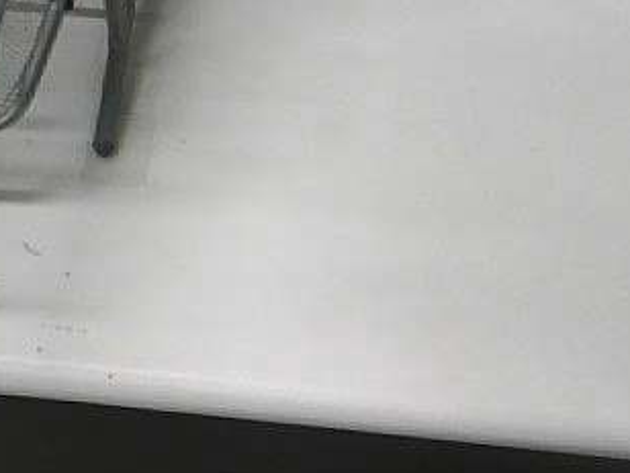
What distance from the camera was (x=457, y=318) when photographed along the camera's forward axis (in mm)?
422

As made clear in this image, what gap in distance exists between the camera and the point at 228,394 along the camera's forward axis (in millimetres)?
399

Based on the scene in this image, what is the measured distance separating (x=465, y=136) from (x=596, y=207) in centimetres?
6.5

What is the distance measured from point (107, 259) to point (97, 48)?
0.123 meters

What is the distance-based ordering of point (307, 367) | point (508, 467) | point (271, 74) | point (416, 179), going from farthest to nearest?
point (508, 467)
point (271, 74)
point (416, 179)
point (307, 367)

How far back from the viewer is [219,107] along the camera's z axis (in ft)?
1.571

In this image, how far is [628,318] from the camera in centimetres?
42.7

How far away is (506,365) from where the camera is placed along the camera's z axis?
0.412 m

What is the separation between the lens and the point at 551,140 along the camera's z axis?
18.75 inches

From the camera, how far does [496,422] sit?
0.399m

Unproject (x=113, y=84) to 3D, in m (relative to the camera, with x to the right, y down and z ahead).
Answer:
(-0.094, -0.071, 0.469)

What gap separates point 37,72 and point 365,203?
0.498 feet

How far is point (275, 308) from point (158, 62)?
0.148m

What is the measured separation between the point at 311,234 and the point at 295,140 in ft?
0.172

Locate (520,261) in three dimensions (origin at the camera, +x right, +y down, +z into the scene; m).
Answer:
(0.086, 0.011, 0.439)

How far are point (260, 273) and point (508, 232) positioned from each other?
0.353ft

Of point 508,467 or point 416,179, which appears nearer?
point 416,179

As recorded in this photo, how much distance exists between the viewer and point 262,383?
402 mm

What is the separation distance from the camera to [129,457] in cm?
101.3

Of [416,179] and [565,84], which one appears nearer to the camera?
[416,179]

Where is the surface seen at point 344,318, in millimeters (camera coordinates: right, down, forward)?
(12, 34, 420)

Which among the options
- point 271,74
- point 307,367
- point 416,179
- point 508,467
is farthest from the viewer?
point 508,467

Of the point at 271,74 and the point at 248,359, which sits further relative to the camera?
the point at 271,74
